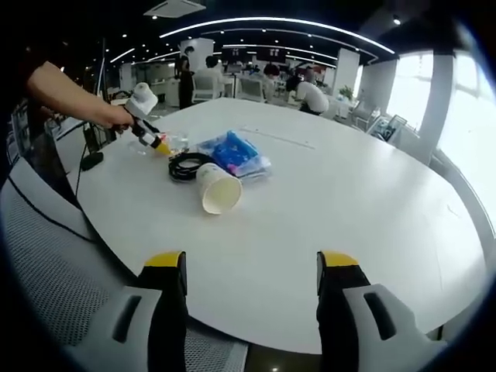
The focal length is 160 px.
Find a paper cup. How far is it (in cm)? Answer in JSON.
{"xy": [218, 189], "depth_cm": 25.9}
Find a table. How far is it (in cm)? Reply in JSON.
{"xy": [365, 225], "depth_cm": 27.8}
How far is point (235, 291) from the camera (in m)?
0.18
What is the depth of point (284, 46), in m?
4.03
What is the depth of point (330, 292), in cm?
6.2
